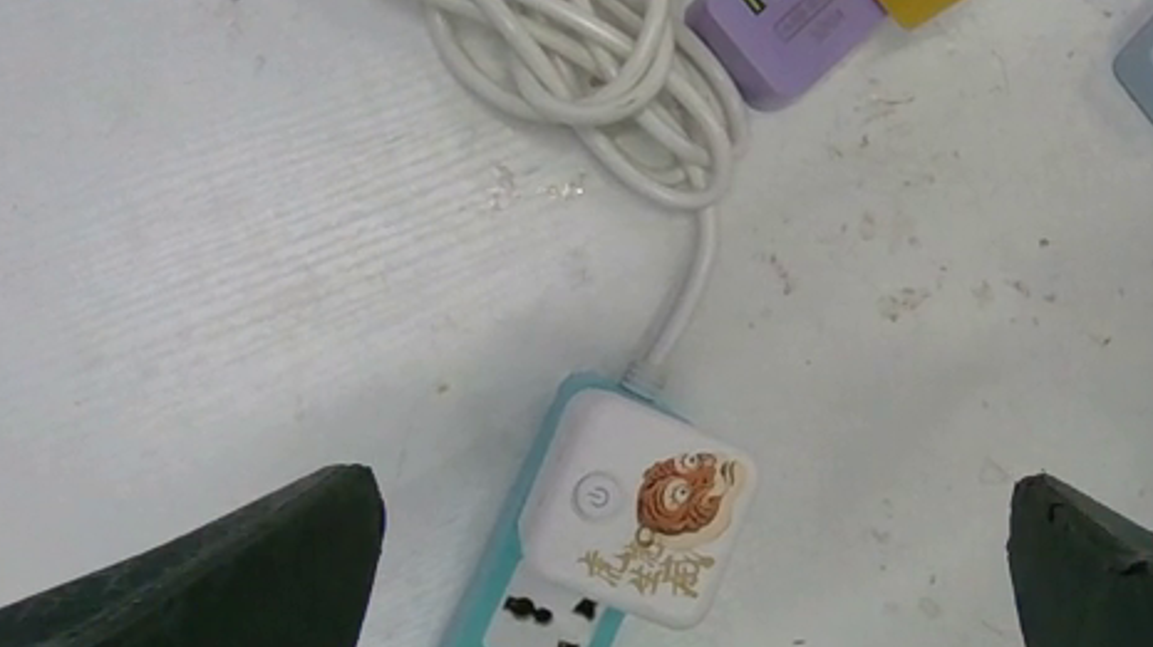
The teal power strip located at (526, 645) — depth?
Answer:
The distance from the camera to the teal power strip located at (526, 645) comes out to 36.0 cm.
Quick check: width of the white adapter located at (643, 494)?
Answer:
A gripper closing on the white adapter located at (643, 494) needs an opening of about 5.9 cm.
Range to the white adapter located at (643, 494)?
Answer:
The z-distance from the camera to the white adapter located at (643, 494) is 30.5 cm.
